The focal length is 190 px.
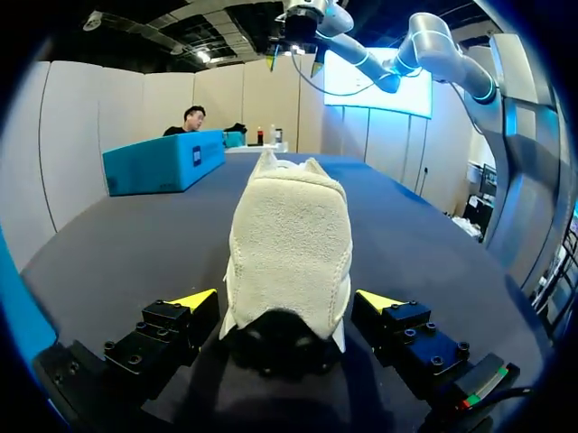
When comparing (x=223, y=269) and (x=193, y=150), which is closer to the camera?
(x=223, y=269)

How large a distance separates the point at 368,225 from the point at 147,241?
1.134 feet

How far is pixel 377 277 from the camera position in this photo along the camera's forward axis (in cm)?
18.8

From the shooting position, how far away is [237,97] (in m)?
2.088

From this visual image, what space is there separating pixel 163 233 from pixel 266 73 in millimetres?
2476

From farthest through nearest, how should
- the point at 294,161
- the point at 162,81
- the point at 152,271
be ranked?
the point at 162,81 > the point at 294,161 > the point at 152,271

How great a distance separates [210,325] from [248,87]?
104.48 inches

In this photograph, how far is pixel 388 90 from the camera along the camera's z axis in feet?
1.930

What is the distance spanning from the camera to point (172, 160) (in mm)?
370

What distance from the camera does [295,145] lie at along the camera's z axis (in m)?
2.203

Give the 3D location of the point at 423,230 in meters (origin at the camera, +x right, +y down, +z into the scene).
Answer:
(0.247, 0.018, 0.285)

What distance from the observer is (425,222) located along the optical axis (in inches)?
12.39

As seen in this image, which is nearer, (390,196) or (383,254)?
(383,254)

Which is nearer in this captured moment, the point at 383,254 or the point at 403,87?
the point at 383,254

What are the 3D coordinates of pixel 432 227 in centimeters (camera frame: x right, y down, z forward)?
(28.3, 1.4, 29.6)

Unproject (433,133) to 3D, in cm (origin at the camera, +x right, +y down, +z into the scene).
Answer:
(185.1, -109.9, 169.8)

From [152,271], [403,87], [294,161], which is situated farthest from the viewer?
[403,87]

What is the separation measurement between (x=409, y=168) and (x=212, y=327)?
2600 millimetres

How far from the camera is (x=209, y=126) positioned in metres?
2.327

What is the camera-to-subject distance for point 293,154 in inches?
36.56

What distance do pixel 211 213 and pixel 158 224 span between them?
98mm

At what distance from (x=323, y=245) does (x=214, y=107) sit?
9.355ft

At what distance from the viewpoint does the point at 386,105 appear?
1293 millimetres
